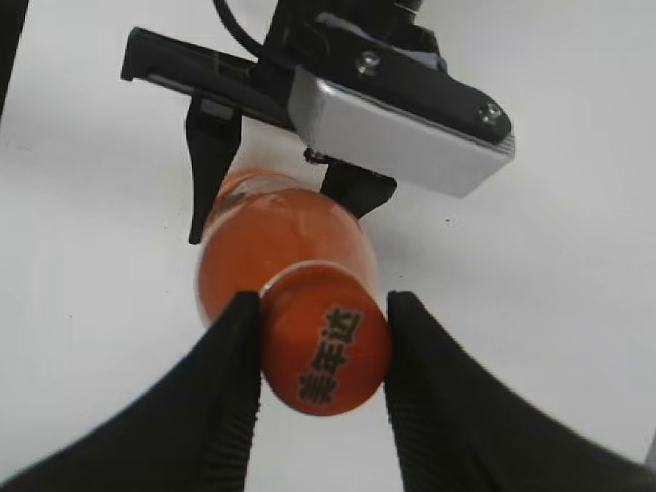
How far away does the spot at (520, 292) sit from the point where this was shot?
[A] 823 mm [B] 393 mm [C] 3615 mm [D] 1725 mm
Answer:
B
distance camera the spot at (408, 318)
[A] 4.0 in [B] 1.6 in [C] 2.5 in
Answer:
A
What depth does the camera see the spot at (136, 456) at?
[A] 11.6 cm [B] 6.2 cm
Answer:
B
